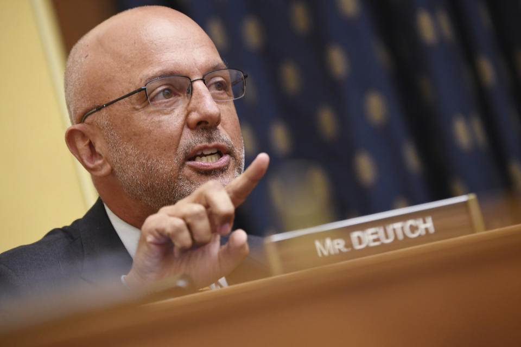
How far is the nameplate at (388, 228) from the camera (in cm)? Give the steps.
Edge pixels: (266, 257), (481, 212)
True size ≈ 25.6 cm
Apparent size = √((481 − 266)² + (257 − 212)²) = 220 px
Focal length ≈ 1970 px
Distance from the camera = focal length × true size ÷ apparent size = 1970 × 25.6 ÷ 220 = 229.2 cm
